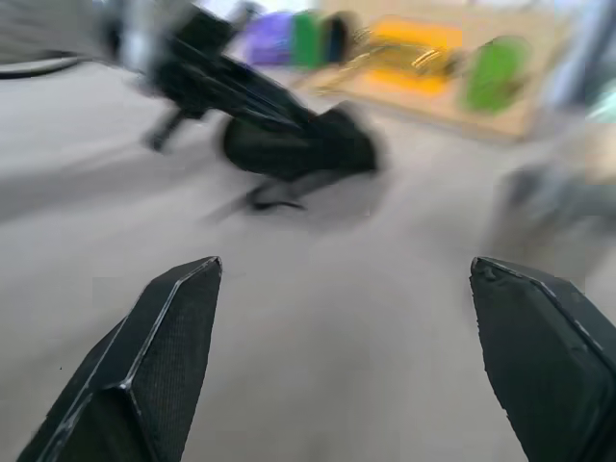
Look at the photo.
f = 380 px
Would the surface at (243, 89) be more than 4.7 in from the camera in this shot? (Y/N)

Y

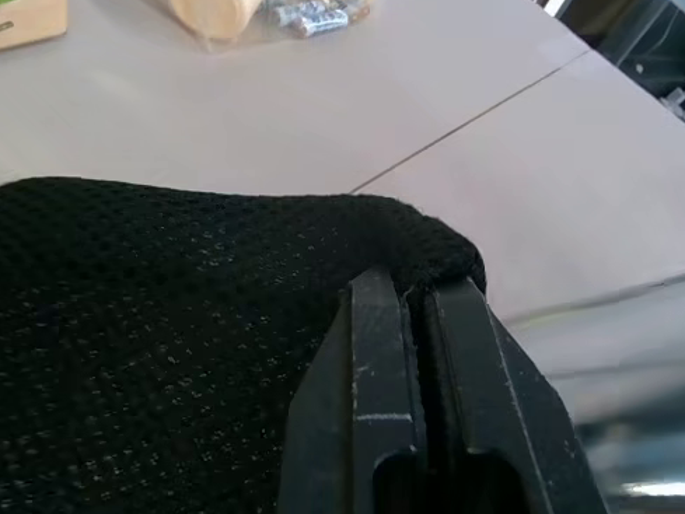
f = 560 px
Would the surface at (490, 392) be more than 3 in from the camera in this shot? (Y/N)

N

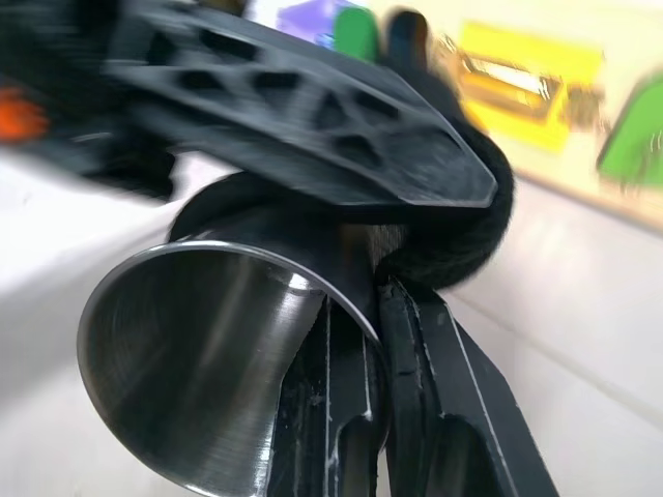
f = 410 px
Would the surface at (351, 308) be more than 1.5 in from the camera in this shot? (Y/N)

Y

